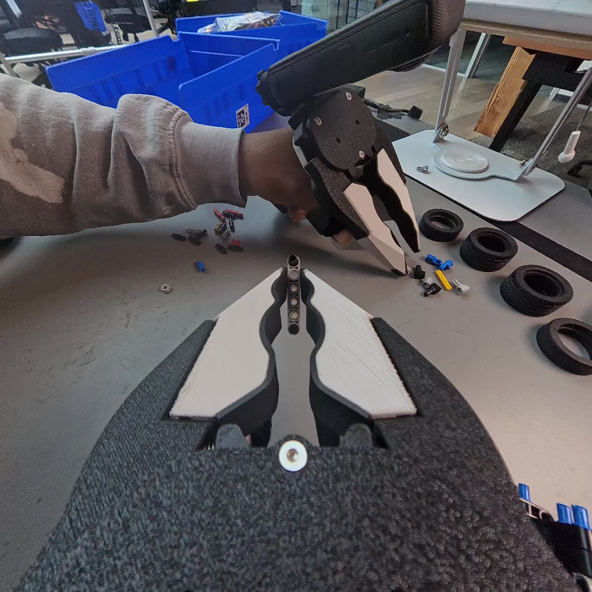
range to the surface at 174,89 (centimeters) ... 48.7
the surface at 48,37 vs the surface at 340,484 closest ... surface at 340,484
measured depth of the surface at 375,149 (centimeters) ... 21.0
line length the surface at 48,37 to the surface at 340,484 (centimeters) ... 370.0
